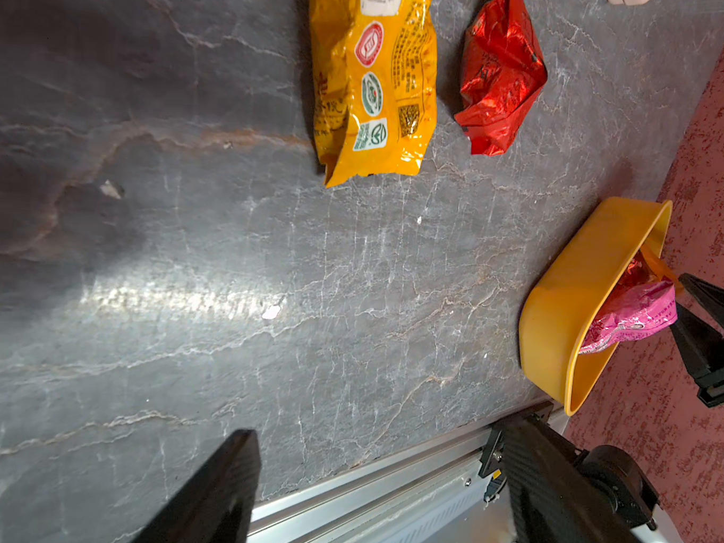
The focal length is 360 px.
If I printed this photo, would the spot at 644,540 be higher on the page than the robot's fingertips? No.
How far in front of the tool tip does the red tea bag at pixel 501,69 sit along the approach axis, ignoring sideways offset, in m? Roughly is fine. Looks like 0.13 m.
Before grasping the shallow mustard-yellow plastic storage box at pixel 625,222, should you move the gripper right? Yes
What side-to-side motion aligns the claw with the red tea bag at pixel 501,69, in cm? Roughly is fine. From here, 6 cm to the right.
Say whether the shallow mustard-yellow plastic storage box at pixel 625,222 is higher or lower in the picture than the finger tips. In the picture, the shallow mustard-yellow plastic storage box at pixel 625,222 appears higher than the finger tips.
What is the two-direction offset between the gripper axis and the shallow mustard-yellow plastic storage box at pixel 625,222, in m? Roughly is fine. It's 0.26 m to the right and 0.07 m down.
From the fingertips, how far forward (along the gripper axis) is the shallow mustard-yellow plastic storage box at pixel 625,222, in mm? Something like 290 mm.
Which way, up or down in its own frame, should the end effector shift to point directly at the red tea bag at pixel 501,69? In the end effector's frame, pointing straight at the red tea bag at pixel 501,69 requires the gripper to move up.
